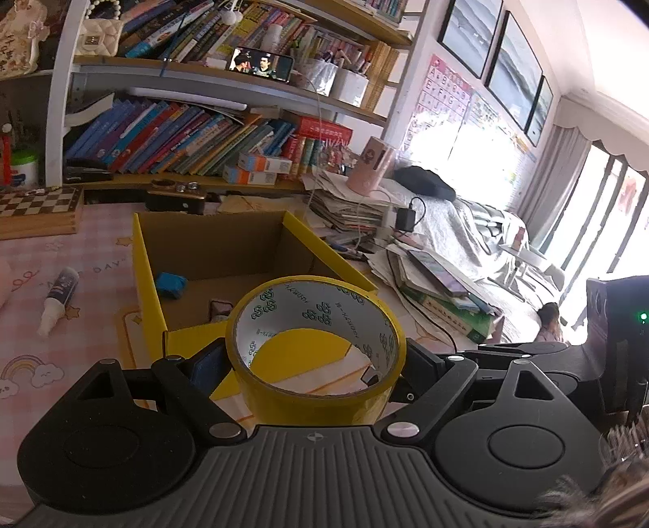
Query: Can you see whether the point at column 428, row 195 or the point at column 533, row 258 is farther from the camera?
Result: the point at column 533, row 258
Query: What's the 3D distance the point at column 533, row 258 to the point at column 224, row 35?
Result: 2.42 m
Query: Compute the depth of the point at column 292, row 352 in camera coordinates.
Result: 0.31 m
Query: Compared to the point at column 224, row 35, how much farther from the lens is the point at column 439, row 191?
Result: 0.83 m
